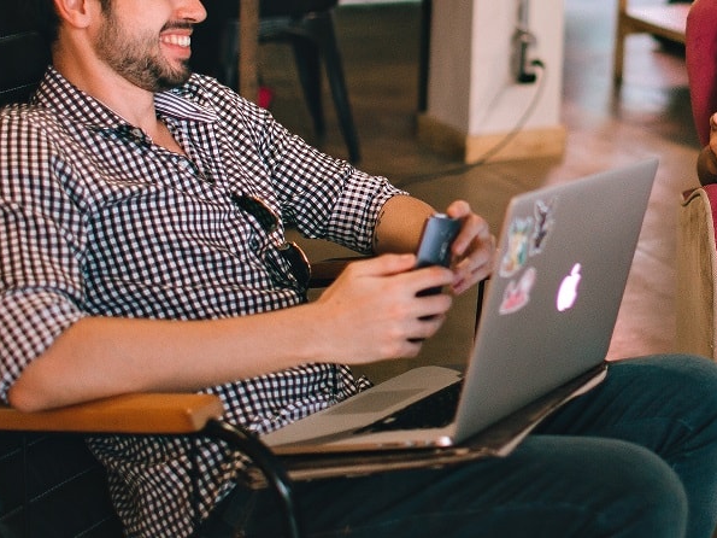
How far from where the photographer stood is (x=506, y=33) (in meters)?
4.49

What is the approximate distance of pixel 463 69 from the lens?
15.0 ft

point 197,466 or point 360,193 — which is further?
point 360,193

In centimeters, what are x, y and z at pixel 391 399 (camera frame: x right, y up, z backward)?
(4, -16, -155)

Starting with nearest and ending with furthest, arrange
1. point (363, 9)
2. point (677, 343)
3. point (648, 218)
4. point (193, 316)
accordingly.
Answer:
point (193, 316) → point (677, 343) → point (648, 218) → point (363, 9)

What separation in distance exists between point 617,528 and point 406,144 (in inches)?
142

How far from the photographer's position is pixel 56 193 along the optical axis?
1.43 metres

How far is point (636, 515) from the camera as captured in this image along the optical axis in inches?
51.5

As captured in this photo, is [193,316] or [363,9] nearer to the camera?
[193,316]

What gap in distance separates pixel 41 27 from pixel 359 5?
6.39 meters

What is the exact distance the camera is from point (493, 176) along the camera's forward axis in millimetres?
4393

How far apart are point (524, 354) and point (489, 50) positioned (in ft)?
10.8

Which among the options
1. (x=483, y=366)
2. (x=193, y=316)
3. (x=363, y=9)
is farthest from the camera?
(x=363, y=9)

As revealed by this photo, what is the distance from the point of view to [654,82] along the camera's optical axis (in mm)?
5873

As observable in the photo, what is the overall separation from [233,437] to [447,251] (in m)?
0.33

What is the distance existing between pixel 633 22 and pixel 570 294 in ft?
15.4

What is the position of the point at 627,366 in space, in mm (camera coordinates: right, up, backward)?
(356, -129, -1630)

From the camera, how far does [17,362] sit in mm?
1313

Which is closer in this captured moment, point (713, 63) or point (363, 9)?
point (713, 63)

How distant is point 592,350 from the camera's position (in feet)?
5.02

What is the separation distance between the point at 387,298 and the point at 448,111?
11.4 feet

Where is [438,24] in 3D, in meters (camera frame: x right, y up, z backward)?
(0.30, 0.93, -4.69)

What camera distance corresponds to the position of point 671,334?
9.98 ft
